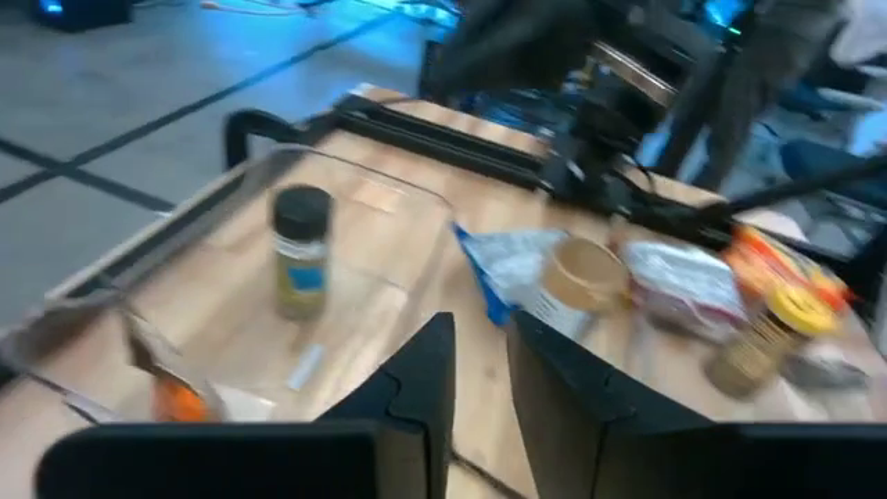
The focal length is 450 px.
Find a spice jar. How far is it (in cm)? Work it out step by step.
Location: (302, 201)
Edges: (277, 250), (328, 254)
Apparent size = √((328 - 277)² + (254 - 250)²) = 51 px
Actual size ≈ 3.7 cm
Distance = focal length × actual size / apparent size = 450 × 3.7 / 51 = 32.6 cm
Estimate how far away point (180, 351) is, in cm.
33.5
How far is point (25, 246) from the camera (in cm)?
144.4
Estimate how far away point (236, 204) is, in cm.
47.5
